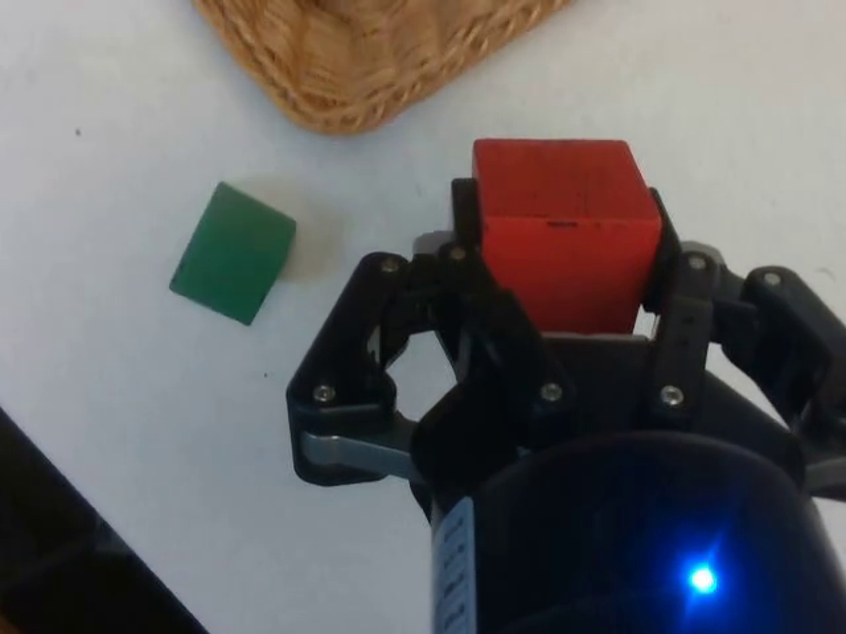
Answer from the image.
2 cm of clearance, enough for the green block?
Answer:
no
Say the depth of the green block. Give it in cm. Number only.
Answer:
43
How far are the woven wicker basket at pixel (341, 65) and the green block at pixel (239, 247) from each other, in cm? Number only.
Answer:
11
